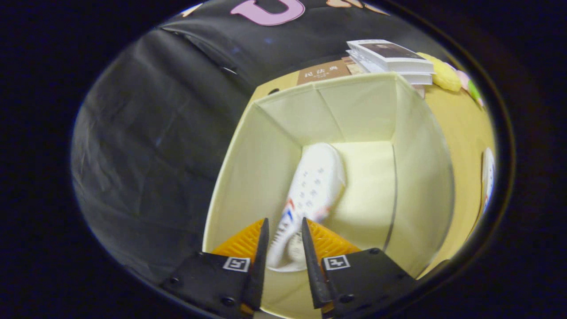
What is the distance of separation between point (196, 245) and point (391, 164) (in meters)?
0.809

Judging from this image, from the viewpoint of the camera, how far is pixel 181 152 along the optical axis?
52.5 centimetres

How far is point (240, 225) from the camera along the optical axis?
0.180 m

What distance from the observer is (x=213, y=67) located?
0.546 m

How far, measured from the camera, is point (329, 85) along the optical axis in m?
0.129

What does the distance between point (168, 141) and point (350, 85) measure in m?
0.673

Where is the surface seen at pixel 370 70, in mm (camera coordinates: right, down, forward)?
(190, -247, 216)

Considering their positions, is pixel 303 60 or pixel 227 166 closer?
pixel 227 166

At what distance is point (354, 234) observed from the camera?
0.190 metres

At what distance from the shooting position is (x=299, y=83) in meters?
0.393

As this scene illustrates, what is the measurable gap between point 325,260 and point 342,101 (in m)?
0.177

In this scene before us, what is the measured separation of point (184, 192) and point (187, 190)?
1.7 cm

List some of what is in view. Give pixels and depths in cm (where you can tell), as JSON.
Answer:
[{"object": "black cloth wall", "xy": [146, 155]}, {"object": "white shoe", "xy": [314, 186]}, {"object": "brown book", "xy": [323, 71], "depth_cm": 35.8}, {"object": "cream storage box", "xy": [266, 146], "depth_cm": 22.4}]

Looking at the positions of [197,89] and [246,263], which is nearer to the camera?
[246,263]

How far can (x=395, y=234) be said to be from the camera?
0.136 metres

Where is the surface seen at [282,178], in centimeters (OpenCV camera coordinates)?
(-0.7, 2.7, 25.9)

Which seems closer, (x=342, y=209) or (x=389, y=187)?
(x=389, y=187)

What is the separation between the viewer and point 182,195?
512 millimetres
